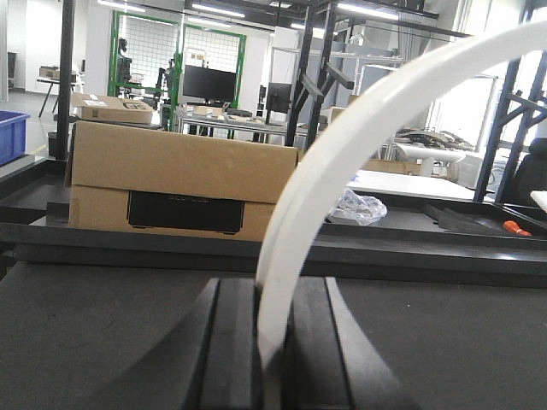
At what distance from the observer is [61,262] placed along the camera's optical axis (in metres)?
0.84

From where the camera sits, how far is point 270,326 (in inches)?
3.40

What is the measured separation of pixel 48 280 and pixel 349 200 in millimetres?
1210

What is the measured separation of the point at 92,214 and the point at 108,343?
29.3cm

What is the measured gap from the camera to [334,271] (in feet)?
3.16

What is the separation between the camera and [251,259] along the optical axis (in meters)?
0.92

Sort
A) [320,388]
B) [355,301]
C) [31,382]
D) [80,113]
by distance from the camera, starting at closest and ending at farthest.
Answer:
[320,388] → [31,382] → [355,301] → [80,113]

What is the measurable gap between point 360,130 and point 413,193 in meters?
2.26

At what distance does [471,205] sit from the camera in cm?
205.9

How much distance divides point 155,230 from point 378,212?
1.06 metres

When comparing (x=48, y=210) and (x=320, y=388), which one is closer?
(x=320, y=388)

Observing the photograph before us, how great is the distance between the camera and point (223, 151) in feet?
2.87

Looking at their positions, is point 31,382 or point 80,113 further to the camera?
point 80,113

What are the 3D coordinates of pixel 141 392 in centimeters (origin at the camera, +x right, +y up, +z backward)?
(-1.9, -3.2, -6.6)

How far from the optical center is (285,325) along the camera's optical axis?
87 mm

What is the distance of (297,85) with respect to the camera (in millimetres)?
1758

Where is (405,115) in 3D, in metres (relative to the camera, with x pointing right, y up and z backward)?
(0.028, 0.014, -0.083)
